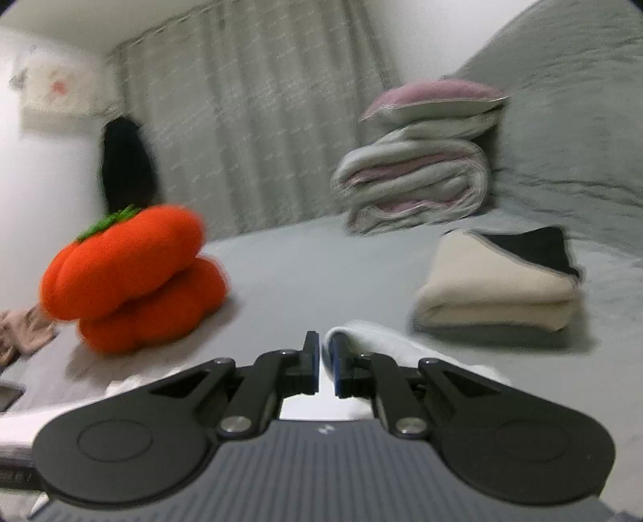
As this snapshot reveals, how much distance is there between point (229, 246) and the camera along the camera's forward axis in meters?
1.262

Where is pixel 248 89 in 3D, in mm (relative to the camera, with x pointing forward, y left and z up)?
(2061, 615, 1433)

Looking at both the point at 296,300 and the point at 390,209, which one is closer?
the point at 296,300

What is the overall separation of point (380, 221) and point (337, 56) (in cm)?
189.7

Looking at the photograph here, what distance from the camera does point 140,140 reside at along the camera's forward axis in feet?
6.889

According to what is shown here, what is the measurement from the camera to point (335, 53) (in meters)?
1.971

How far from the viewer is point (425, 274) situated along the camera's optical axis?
52.1 cm

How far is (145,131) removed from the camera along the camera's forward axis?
7.076 ft

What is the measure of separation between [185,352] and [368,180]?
2.270 ft

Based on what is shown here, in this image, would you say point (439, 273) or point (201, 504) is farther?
point (439, 273)

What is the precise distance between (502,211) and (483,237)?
1.781 feet

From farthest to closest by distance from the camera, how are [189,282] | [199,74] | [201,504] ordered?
[199,74] → [189,282] → [201,504]

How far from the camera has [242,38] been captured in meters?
1.911

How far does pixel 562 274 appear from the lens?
0.720 feet

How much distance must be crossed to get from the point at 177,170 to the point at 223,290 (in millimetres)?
2192

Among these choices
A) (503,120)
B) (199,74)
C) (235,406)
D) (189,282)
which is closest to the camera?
(235,406)

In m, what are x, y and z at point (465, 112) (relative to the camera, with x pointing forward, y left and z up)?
(0.790, -0.448, 0.494)

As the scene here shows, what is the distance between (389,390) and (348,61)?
2.556 m

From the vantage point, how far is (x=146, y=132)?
2.159 meters

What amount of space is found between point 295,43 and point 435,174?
6.495ft

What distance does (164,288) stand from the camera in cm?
47.6

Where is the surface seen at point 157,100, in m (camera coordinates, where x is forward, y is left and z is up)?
(2.076, 1.495, 1.495)

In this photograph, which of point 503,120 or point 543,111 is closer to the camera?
point 543,111
